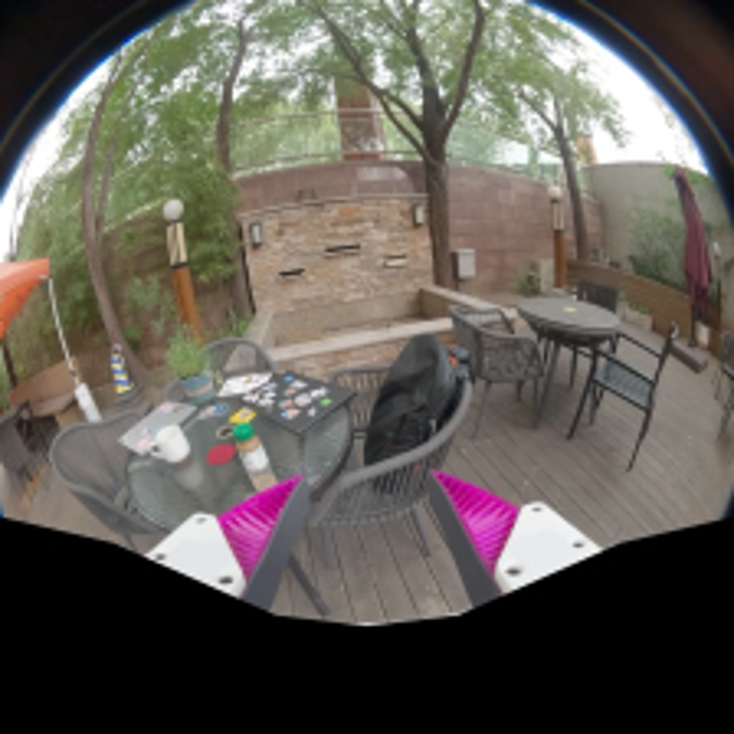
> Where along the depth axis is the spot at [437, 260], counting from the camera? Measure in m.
3.91 m.
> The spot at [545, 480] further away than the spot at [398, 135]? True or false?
False.
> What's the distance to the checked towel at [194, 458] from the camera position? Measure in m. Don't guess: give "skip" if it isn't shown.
skip
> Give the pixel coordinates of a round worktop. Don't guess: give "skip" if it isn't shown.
[165, 493]
